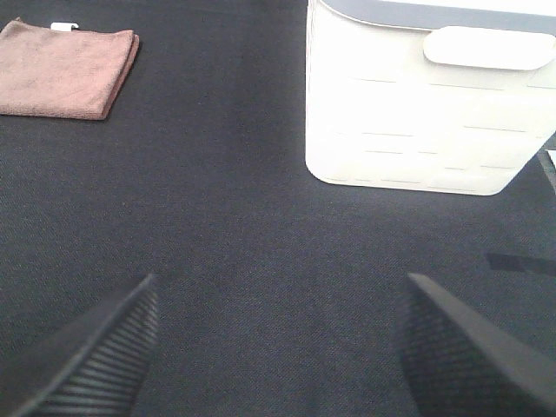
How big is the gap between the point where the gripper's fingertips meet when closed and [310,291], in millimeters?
267

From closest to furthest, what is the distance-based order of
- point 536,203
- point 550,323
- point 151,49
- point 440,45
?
point 440,45, point 550,323, point 536,203, point 151,49

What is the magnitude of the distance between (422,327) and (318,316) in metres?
0.273

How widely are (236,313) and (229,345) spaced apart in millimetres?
27

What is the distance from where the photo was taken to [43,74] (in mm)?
530

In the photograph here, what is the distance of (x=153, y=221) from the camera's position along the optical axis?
0.418 metres

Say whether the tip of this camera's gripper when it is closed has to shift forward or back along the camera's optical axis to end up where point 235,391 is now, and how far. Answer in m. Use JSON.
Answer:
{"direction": "forward", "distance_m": 0.205}

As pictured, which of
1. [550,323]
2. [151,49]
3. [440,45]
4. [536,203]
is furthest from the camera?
[151,49]

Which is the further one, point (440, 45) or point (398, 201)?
point (398, 201)

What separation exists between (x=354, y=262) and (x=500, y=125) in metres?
0.173

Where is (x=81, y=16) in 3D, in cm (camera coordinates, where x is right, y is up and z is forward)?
(-28.2, 25.3, 63.0)

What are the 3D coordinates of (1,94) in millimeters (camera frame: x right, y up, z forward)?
(-317, 114, 503)

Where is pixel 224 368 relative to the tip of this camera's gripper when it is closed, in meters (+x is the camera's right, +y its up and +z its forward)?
(-0.041, -0.103, 0.215)

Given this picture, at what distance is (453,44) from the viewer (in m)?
0.308

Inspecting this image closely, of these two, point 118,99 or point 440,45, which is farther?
point 118,99

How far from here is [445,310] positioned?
0.312 feet

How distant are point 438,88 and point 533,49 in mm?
67

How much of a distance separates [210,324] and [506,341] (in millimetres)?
301

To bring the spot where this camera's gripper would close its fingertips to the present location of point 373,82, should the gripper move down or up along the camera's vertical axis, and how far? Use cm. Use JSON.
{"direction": "up", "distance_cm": 11.9}

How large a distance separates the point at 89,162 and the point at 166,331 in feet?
0.691

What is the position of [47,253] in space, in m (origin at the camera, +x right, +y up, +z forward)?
(-0.204, -0.053, 0.389)

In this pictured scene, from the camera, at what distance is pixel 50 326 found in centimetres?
34.7

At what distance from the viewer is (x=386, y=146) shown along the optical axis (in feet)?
1.324

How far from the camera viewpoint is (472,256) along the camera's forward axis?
0.414 metres

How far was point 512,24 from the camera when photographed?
299mm

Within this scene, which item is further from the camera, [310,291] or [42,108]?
[42,108]

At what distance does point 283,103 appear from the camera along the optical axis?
0.539 meters
